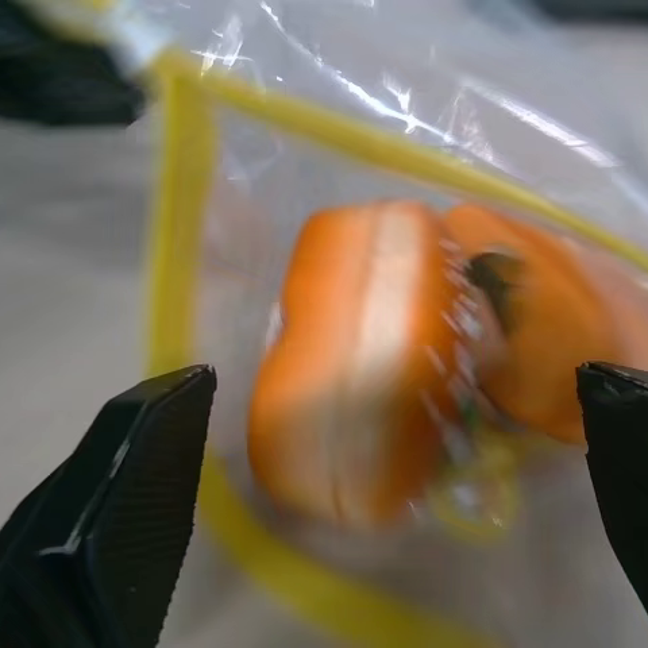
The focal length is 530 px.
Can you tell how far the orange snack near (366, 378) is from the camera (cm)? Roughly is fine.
Estimated at 9 cm.
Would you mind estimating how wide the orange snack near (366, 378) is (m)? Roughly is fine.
Something like 0.04 m.
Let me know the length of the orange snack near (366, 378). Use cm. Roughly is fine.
Roughly 7 cm.
